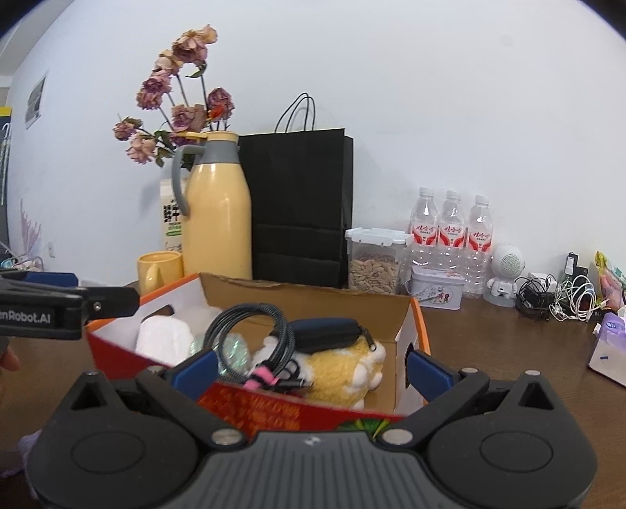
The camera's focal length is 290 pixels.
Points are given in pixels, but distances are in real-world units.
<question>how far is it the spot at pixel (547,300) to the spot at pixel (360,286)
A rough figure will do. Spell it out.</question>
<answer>forty-three centimetres</answer>
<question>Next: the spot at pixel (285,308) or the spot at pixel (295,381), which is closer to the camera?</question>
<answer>the spot at pixel (295,381)</answer>
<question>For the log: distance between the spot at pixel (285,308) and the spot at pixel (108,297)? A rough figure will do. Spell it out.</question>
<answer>twenty-nine centimetres</answer>
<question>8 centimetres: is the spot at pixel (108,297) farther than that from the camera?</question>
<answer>yep</answer>
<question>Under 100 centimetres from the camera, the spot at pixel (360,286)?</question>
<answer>yep</answer>
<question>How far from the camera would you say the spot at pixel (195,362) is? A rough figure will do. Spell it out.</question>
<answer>eleven centimetres</answer>
